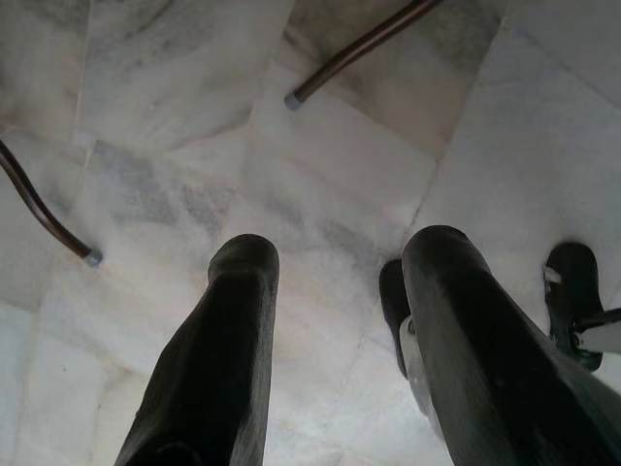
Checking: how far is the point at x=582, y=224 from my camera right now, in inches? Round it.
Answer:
22
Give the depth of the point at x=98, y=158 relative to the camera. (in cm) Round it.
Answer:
61
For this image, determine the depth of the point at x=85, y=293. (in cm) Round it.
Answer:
63
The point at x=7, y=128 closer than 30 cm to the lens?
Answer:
Nope
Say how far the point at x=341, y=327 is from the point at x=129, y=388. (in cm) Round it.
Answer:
36
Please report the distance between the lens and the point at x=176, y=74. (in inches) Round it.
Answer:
23
